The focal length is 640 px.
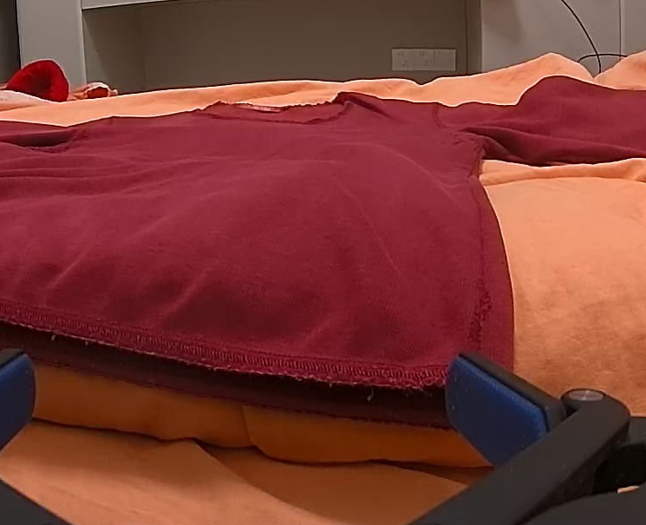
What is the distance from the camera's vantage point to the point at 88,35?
2126 mm

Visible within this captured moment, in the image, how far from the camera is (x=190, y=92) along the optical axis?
2.761ft

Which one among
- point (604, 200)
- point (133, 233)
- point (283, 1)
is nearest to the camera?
point (133, 233)

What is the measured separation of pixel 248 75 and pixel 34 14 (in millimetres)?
927

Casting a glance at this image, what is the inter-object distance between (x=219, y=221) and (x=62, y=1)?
2184mm

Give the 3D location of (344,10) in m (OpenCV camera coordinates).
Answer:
(0.104, -1.011, 2.466)

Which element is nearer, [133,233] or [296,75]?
[133,233]

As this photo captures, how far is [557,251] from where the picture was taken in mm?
274

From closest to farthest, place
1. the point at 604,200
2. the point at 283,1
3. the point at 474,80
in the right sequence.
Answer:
the point at 604,200 < the point at 474,80 < the point at 283,1

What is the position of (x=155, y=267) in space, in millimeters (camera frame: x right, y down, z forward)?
(-70, 3, 264)

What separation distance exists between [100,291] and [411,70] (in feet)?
8.02

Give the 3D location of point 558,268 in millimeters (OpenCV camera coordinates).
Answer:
(101, 4, 263)

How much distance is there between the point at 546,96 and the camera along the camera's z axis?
570 mm

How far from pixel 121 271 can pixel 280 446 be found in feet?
0.33

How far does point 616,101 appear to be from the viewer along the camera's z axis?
54.8 centimetres

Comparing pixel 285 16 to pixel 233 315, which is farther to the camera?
pixel 285 16

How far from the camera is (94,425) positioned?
0.28 meters

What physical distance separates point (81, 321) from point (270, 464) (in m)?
0.10

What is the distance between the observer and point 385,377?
0.743 feet

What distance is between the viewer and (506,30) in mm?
1928

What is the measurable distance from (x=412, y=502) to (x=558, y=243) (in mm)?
130

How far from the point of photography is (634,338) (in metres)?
0.24

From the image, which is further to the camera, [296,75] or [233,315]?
[296,75]
